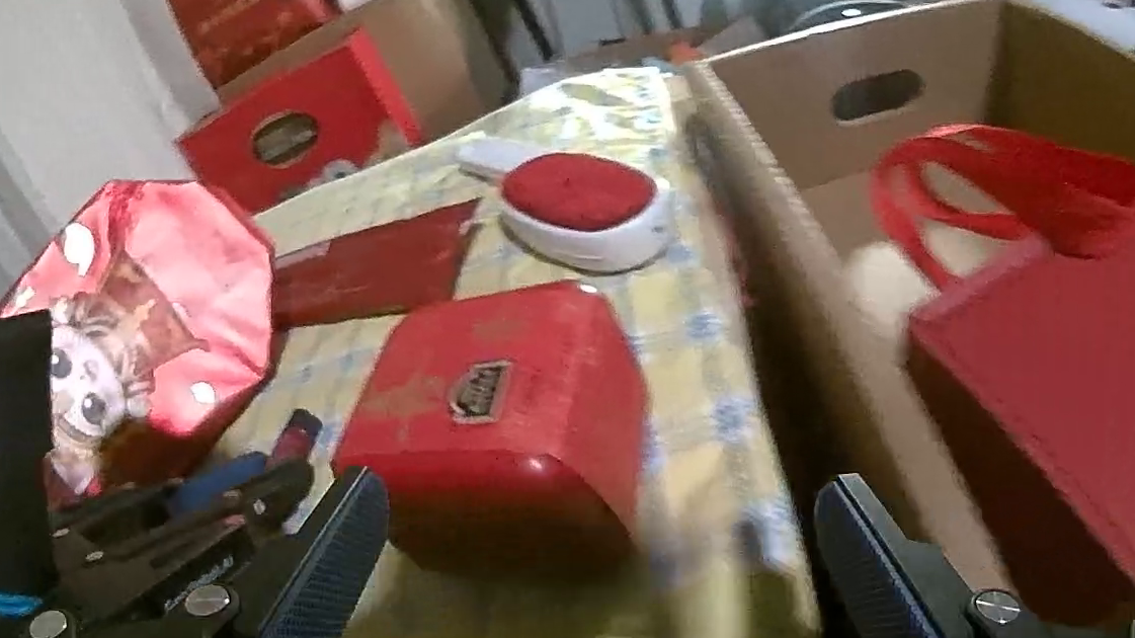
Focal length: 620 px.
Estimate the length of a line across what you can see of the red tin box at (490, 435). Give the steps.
Real size ≈ 8.2 cm
Endpoints: (484, 571), (498, 292)
Size in the image = √((498 - 484)² + (571 - 292)²) = 279 px
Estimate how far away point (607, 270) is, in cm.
27.1
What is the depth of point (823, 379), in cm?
18.8
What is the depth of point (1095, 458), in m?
0.102
